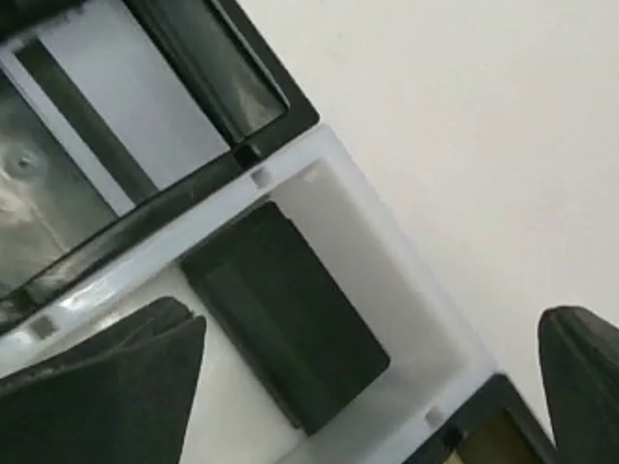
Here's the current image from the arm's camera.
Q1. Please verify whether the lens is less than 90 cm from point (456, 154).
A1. Yep.

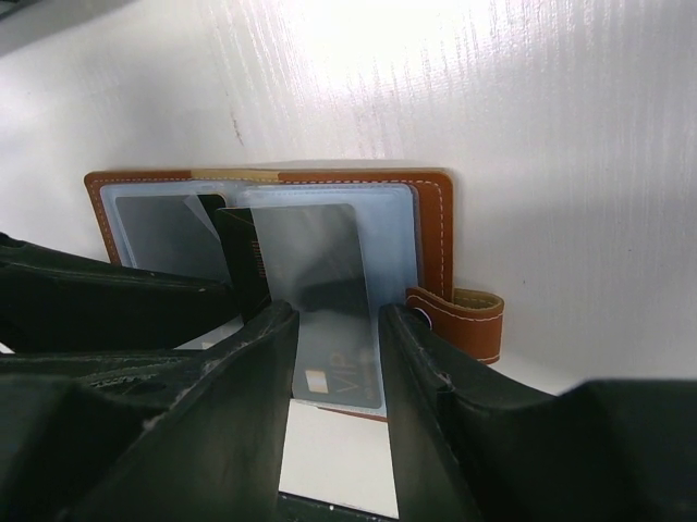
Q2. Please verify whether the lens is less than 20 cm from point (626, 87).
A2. Yep.

